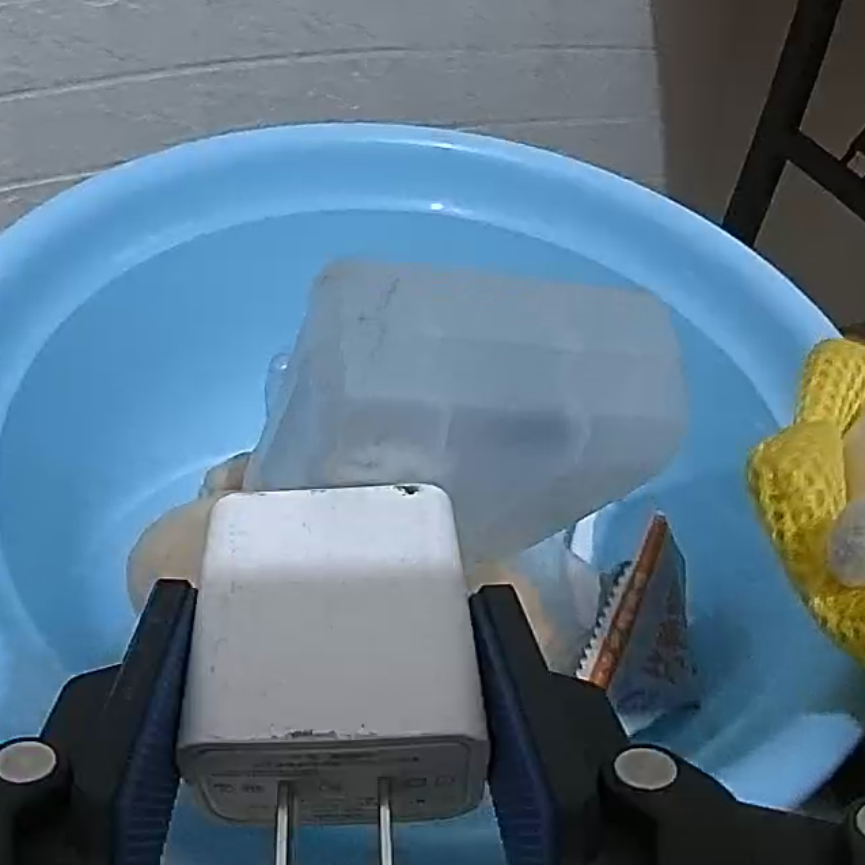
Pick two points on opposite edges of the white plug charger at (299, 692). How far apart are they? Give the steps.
Real size ≈ 3.7 cm
Endpoints: (183, 707), (479, 671)
Apparent size = √((479 - 183)² + (707 - 671)²) = 298 px
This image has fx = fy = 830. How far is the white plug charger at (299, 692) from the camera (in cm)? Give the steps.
Depth = focal length · real size / apparent size = 830 · 3.7 / 298 = 10.3 cm
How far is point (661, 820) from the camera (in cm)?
6.8
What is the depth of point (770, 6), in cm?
71.9
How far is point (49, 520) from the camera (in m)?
0.21
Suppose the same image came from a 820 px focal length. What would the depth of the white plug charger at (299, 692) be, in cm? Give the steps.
Depth = focal length · real size / apparent size = 820 · 3.7 / 298 = 10.2 cm
